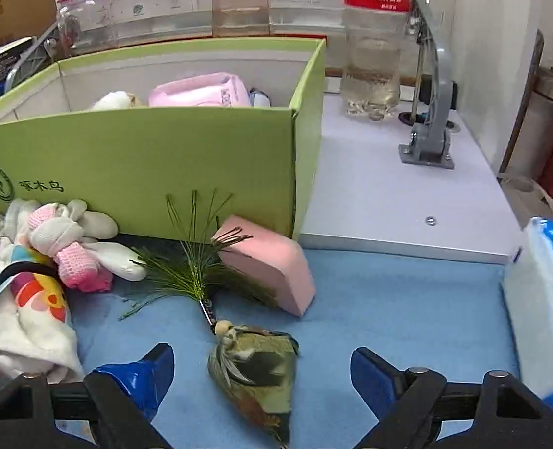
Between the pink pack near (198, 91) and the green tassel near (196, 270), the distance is 0.13 m.
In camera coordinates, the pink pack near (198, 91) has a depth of 0.24 m.
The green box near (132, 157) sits 0.18 m from the camera.
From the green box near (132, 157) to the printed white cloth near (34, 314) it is 0.10 m.
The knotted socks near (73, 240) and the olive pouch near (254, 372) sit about 0.13 m from each other.
